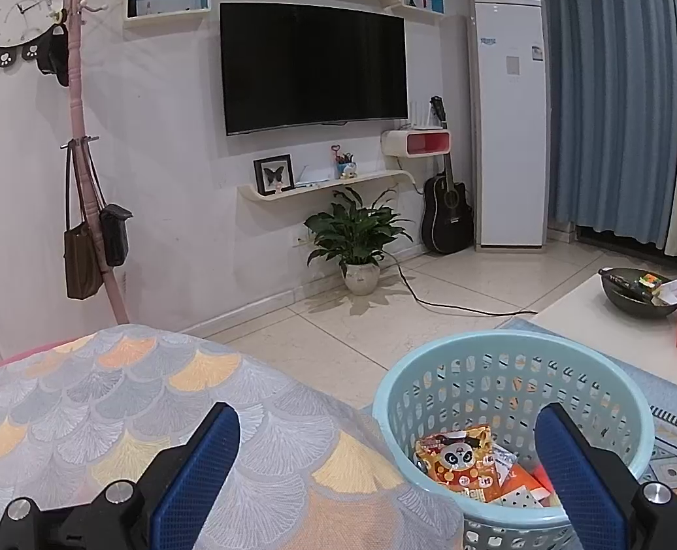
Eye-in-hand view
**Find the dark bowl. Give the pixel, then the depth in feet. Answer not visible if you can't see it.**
[637, 287], 2.8 feet

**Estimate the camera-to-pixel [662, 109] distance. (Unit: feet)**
approximately 5.4 feet

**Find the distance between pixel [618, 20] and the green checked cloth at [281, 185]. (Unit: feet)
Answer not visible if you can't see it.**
not visible

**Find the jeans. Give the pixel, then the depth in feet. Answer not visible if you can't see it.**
not visible

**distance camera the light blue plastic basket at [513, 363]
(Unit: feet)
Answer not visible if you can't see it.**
approximately 1.4 feet

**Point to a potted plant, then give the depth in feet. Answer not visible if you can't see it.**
[359, 232], 6.3 feet

